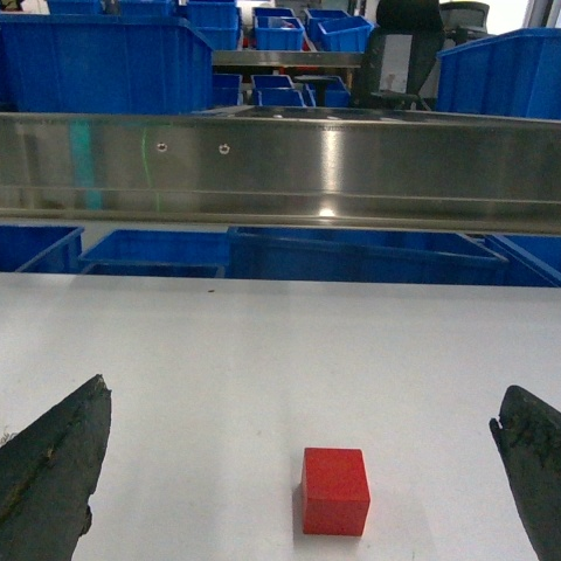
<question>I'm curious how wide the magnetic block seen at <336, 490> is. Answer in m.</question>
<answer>0.038 m</answer>
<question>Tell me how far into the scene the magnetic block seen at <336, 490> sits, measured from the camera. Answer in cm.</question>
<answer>26.1 cm</answer>
